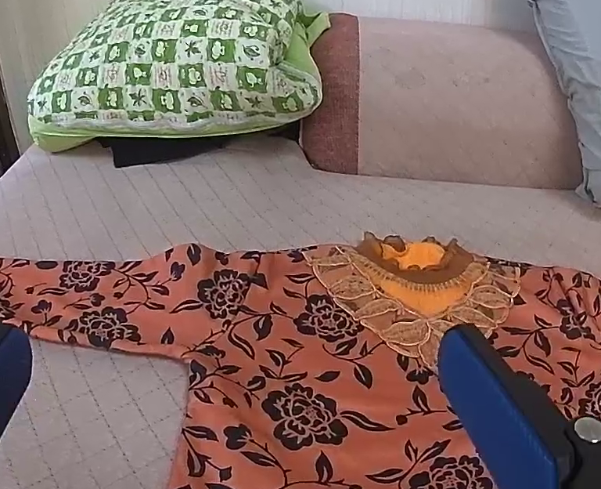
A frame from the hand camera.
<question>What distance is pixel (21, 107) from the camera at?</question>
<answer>45.5 in or so.</answer>
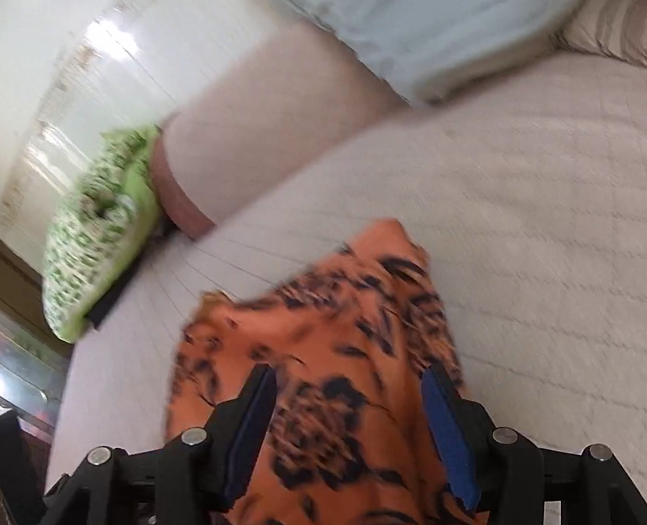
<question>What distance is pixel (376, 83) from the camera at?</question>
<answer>18.7 in or so.</answer>
